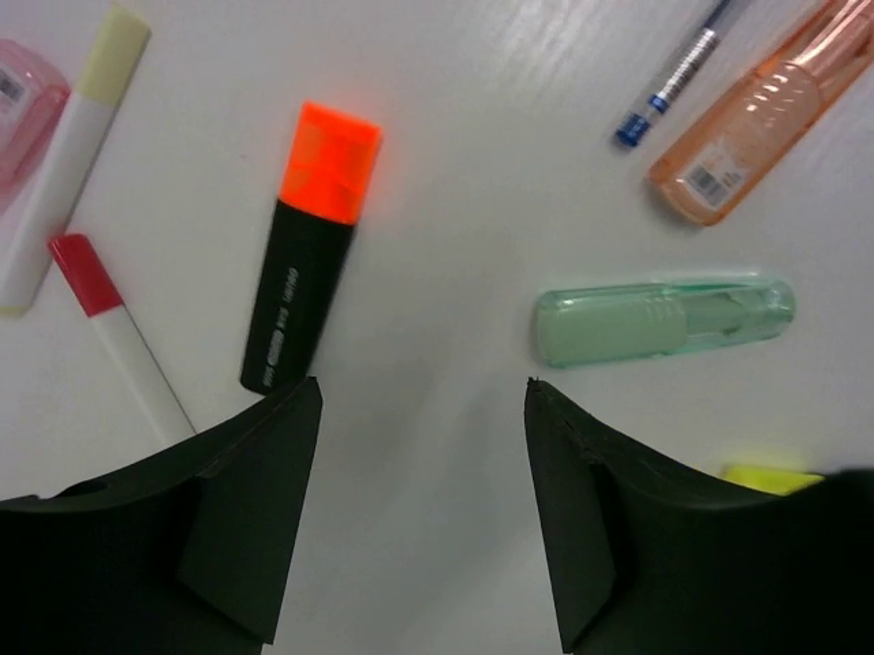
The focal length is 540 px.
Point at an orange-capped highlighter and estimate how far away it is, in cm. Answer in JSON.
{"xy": [335, 149], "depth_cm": 16.8}
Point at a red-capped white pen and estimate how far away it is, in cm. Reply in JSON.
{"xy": [74, 253], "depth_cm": 19.2}
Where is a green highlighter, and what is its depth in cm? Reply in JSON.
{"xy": [608, 324], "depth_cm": 18.1}
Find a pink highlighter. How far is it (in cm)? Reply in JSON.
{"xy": [34, 92], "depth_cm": 17.2}
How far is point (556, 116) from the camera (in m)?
0.170
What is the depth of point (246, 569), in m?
0.099
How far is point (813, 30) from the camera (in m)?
0.152
